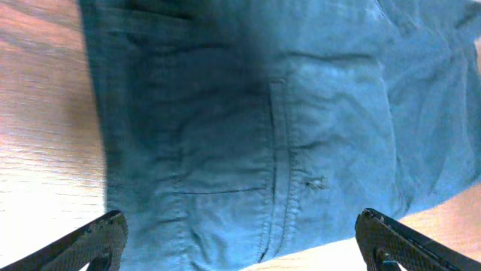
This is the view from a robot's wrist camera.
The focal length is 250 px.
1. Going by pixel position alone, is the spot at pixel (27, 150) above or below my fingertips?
In the photo, the spot at pixel (27, 150) is above the fingertips.
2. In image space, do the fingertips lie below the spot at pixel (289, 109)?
Yes.
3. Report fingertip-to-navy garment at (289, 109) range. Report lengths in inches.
5.2 inches, roughly.
